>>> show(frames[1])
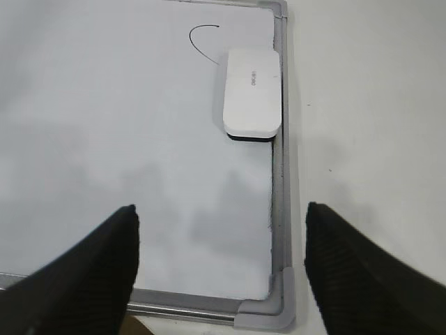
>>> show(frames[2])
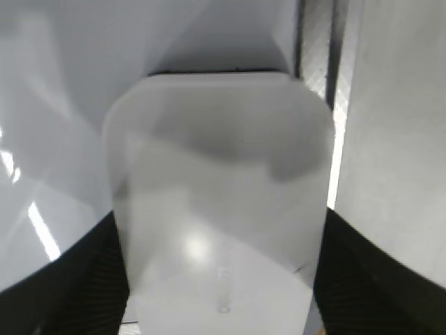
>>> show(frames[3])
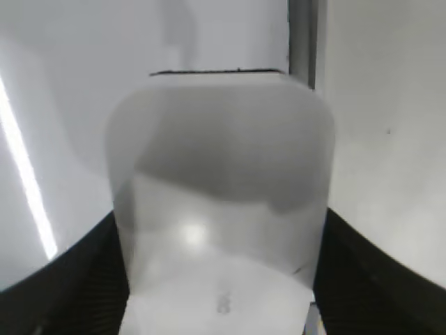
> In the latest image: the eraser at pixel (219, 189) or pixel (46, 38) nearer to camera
eraser at pixel (219, 189)
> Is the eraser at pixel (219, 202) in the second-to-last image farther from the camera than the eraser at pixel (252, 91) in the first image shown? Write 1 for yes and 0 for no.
0
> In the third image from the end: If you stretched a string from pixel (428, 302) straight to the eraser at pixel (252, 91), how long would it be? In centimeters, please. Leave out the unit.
32.3
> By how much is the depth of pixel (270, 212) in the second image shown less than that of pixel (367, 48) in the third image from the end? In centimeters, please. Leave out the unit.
36.9
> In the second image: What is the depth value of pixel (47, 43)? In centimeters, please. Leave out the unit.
10.3
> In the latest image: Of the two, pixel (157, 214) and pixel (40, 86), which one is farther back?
pixel (40, 86)
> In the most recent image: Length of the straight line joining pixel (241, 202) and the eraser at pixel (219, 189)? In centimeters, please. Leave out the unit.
0.8
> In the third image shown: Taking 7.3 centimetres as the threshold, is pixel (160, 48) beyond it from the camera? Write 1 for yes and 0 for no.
1
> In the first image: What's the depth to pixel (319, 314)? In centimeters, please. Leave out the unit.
28.4
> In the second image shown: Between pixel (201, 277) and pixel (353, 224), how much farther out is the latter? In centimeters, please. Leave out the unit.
5.8
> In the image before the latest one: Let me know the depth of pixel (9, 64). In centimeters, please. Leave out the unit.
10.5
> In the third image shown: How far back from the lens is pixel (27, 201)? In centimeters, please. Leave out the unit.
21.1
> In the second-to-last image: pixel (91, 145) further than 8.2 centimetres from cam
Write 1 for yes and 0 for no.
1
